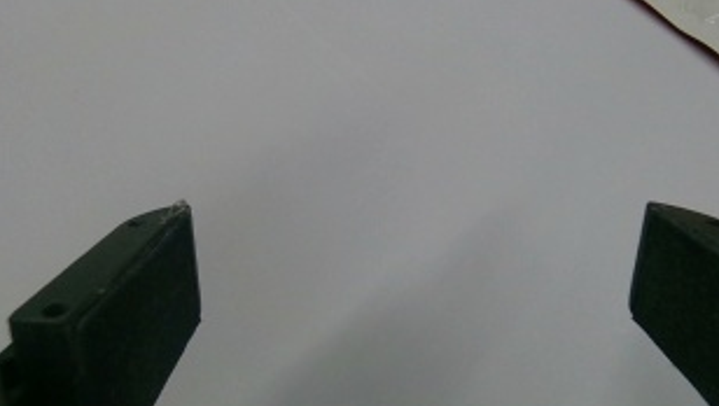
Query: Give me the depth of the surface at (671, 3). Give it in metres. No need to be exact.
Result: 0.20 m
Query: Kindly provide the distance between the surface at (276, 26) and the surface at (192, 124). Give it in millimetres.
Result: 61 mm
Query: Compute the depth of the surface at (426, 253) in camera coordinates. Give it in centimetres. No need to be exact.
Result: 16 cm
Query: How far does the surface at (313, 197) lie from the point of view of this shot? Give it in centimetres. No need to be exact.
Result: 17 cm
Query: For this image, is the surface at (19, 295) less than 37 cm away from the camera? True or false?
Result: true
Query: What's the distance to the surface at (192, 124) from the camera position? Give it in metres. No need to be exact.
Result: 0.19 m
